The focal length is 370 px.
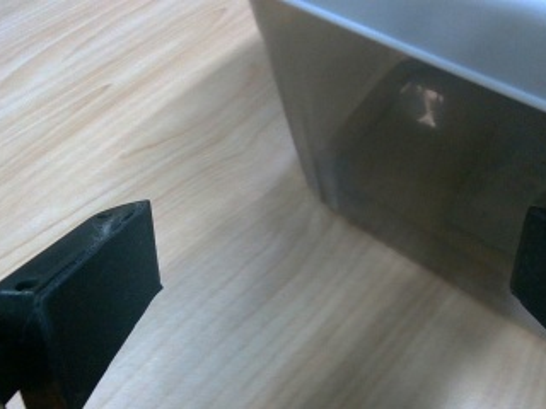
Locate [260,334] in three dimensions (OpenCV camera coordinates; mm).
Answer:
(-5, 55, 156)

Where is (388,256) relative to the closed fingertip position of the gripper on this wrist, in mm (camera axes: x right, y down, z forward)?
(34, 16, 52)

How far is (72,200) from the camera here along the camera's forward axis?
20.3 cm

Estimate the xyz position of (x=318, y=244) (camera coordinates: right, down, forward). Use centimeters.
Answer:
(2.1, 1.9, 17.2)

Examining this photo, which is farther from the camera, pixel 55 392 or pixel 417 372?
pixel 417 372

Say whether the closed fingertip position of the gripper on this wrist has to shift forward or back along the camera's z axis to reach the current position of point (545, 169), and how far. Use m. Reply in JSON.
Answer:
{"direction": "back", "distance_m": 0.031}

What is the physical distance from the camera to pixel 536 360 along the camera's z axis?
0.136 m

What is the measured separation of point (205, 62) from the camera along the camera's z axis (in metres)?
0.243

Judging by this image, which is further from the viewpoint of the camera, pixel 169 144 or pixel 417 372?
pixel 169 144

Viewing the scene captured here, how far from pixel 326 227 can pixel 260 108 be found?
8.6cm

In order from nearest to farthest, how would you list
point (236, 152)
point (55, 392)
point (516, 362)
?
1. point (55, 392)
2. point (516, 362)
3. point (236, 152)

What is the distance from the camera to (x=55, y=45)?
27.2 centimetres

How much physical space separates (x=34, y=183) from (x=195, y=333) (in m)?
0.129

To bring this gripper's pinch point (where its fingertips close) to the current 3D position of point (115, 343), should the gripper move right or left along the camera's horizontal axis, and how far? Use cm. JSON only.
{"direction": "left", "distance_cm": 4.9}

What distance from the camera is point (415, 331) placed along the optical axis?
5.81 inches

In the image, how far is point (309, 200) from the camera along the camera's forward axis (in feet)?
0.601

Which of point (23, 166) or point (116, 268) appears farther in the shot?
point (23, 166)

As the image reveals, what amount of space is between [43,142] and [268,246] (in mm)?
153

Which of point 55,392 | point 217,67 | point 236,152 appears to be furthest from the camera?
point 217,67

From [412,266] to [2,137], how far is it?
0.245 m

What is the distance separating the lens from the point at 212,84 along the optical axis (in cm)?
23.2

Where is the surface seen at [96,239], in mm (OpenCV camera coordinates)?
(-34, 7, 73)

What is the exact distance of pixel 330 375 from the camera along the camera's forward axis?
0.474ft

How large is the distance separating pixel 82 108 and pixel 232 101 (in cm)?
9.5

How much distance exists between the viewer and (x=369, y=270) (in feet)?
0.532

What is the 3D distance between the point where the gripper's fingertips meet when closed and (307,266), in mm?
59

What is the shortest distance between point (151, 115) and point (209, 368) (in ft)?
0.488
